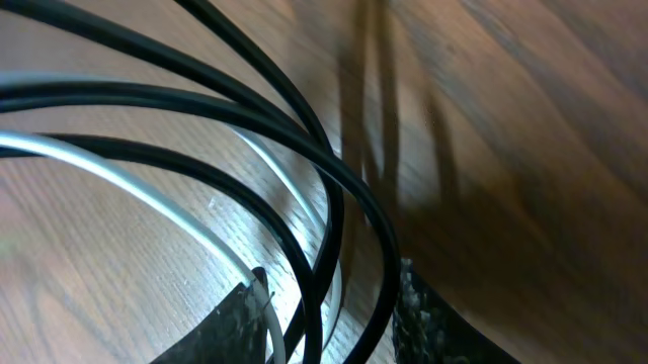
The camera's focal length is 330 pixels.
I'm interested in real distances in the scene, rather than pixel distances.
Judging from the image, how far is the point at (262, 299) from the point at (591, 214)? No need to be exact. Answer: I'd say 8 cm.
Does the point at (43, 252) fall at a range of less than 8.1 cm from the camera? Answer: no
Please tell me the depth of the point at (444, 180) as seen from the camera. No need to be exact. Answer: Around 9 cm.
